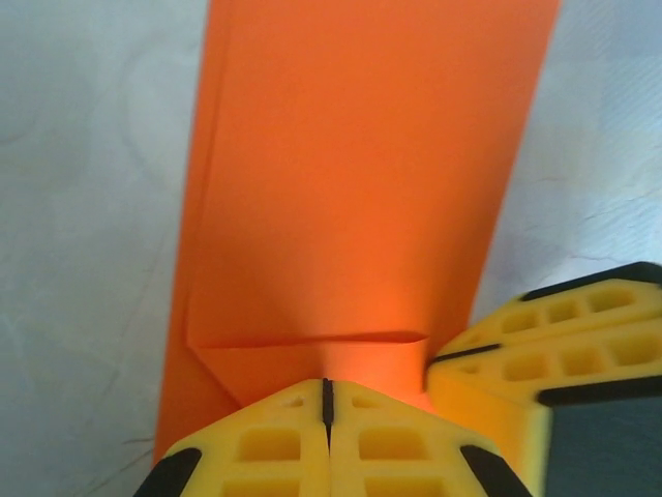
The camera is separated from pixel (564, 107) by 139 millimeters.
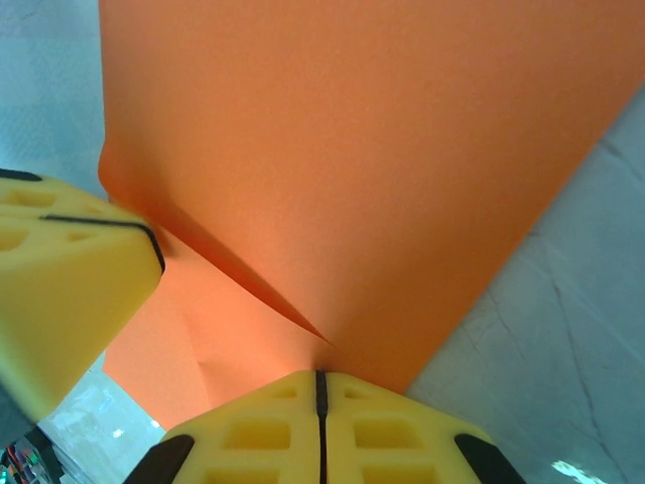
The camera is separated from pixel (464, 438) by 62 millimeters.
